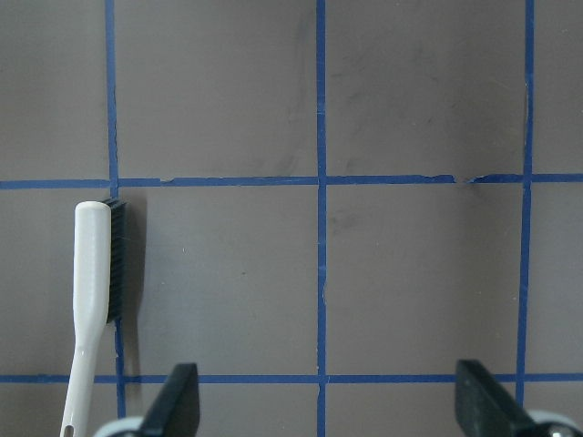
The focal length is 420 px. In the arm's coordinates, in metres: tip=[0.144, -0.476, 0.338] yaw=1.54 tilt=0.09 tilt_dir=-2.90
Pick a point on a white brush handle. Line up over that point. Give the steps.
White brush handle: at (92, 214)
Spot straight below the gripper: (311, 265)
Offset right in the image ≈ -0.230 m
Offset up in the image ≈ 0.064 m
Image right, in the arm's axes = (cos(yaw), sin(yaw)) = (cos(1.54), sin(1.54)) = (0.031, 1.000)
Image up, in the arm's axes = (-sin(yaw), cos(yaw)) = (-1.000, 0.031)
Move = offset right · image right + offset up · image up = -0.230 · (0.031, 1.000) + 0.064 · (-1.000, 0.031) = (-0.071, -0.228) m
Target = tip + move = (0.144, -0.476) + (-0.071, -0.228) = (0.073, -0.704) m
Length of the move = √((-0.071)² + (-0.228)²) = 0.239 m
Lined up already (within 0.02 m)? 0.239 ≥ 0.02, so no
